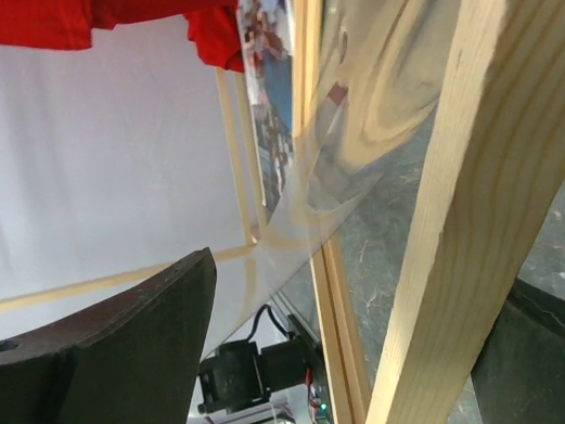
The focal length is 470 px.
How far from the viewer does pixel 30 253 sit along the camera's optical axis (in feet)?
2.858

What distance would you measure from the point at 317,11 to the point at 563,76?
0.335m

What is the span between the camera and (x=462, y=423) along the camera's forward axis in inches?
10.65

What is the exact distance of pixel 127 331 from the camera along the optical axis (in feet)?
0.301

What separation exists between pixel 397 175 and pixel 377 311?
0.134 m

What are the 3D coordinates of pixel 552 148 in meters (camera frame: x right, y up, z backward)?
(0.044, 0.011, -0.072)

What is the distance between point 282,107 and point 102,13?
23.6 centimetres

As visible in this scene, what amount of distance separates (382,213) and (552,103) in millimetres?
264

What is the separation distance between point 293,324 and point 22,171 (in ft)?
1.733

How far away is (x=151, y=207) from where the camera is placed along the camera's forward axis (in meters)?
0.897

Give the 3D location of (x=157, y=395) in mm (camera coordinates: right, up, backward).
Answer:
(-27, -40, -106)

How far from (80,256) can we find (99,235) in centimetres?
4.8

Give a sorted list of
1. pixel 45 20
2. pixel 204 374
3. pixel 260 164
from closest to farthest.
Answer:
pixel 45 20 → pixel 204 374 → pixel 260 164

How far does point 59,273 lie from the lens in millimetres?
885

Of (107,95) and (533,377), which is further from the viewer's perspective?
(107,95)

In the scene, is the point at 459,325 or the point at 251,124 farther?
the point at 251,124

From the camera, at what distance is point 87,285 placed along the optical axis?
2.926 feet

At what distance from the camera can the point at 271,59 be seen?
55.7 centimetres

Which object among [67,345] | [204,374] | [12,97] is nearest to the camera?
[67,345]

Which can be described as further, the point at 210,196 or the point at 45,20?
the point at 210,196

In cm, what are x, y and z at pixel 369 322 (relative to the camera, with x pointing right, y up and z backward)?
(7.6, -9.6, -40.2)

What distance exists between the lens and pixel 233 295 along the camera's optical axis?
944mm

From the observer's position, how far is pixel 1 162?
0.837 meters
